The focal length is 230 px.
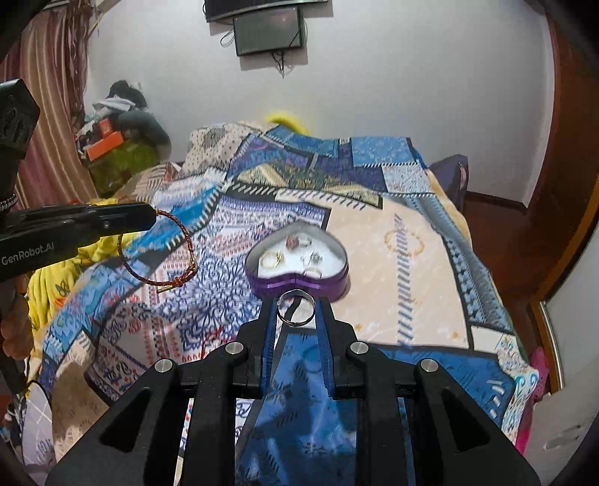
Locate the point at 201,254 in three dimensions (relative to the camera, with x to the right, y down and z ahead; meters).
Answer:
(-0.114, 0.009, 0.278)

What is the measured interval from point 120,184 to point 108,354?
5.256 feet

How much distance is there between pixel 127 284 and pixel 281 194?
249 millimetres

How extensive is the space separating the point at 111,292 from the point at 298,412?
0.22 metres

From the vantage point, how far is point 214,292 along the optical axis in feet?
0.76

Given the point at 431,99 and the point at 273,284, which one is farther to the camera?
the point at 431,99

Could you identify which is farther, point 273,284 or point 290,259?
point 290,259

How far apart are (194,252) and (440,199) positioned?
544 mm

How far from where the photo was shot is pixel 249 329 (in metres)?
0.09

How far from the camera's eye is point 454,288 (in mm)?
200

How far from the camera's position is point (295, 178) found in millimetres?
371

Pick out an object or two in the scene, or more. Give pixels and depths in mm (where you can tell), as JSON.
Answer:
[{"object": "silver ring", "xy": [296, 308]}, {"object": "red-and-gold braided bracelet", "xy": [159, 254]}, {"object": "purple heart-shaped tin", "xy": [298, 267]}, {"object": "patchwork bedspread", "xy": [397, 269], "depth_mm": 234}]

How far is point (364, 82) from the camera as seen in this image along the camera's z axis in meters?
1.05

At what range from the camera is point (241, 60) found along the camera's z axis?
1.06 m

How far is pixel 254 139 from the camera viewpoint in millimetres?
620

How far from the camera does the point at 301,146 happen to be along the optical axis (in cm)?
75.2

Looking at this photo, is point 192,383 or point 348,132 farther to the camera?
point 348,132

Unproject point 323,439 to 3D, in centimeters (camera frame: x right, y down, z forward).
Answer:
(2.1, 12.9, 11.4)
